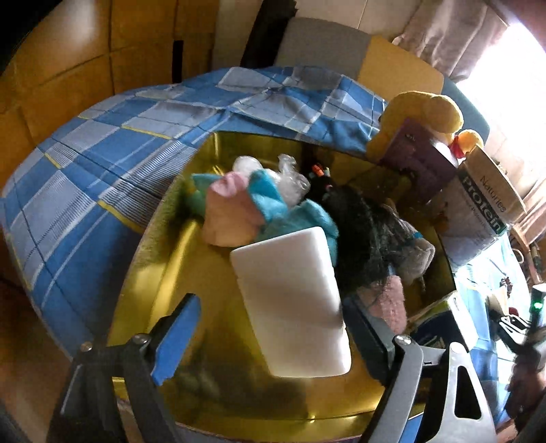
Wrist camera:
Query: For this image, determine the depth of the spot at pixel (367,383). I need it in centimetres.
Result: roughly 13.7 cm
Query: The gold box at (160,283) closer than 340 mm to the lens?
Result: yep
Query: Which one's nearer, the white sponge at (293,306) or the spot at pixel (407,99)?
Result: the white sponge at (293,306)
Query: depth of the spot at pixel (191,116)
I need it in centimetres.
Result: roughly 33.4 cm
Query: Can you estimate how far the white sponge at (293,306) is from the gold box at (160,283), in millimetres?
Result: roughly 119 mm
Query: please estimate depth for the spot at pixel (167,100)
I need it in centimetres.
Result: roughly 38.7 cm
